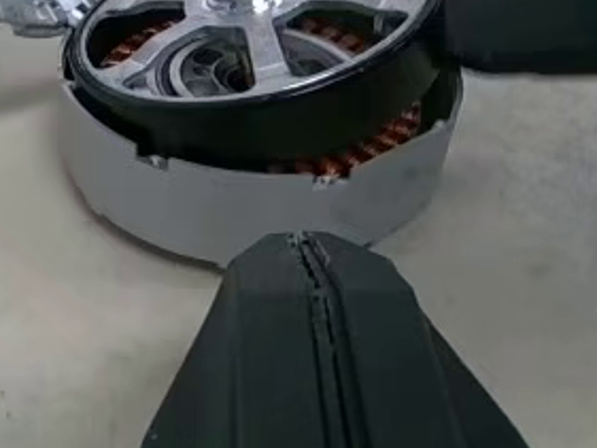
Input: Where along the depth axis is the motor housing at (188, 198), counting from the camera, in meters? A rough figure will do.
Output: Roughly 0.16 meters from the viewpoint.
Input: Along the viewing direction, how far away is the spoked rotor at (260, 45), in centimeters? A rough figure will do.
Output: 17 centimeters or so.
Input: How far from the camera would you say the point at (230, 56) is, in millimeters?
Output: It's roughly 174 millimeters from the lens.
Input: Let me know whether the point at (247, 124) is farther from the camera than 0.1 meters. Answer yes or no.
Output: yes
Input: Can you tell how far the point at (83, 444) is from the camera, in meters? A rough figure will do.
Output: 0.14 meters from the camera.
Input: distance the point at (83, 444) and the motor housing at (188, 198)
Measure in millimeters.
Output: Looks like 50 millimeters.
